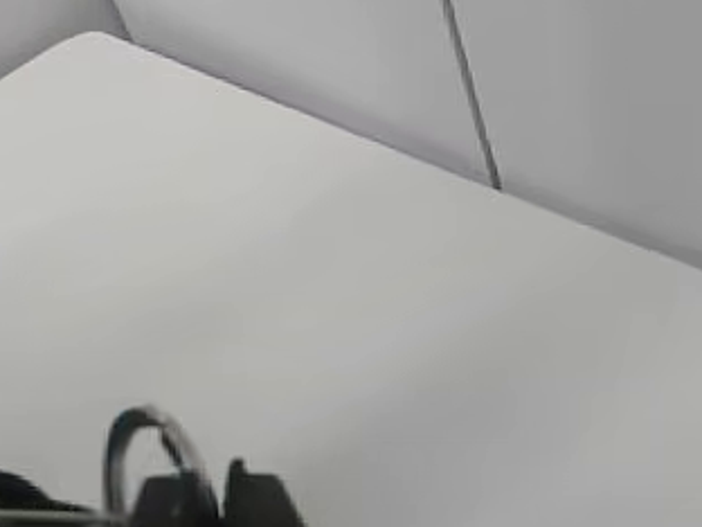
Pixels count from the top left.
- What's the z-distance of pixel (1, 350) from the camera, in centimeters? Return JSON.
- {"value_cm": 45.8}
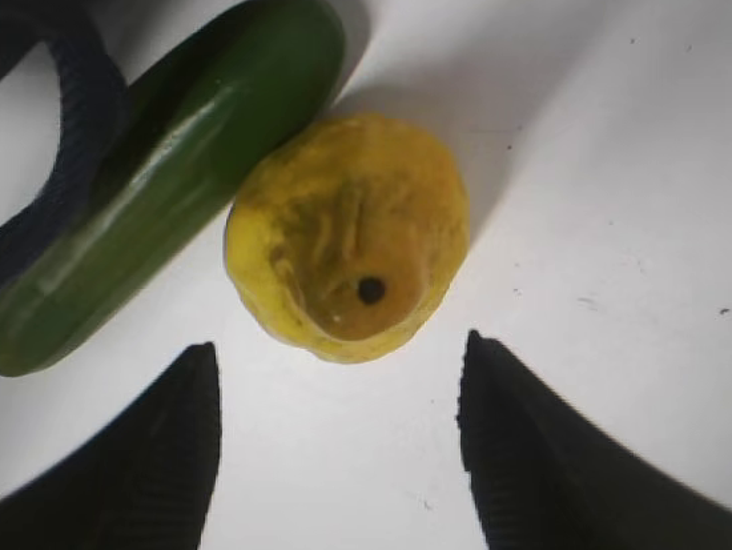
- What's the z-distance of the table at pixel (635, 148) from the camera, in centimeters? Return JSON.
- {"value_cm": 19.7}
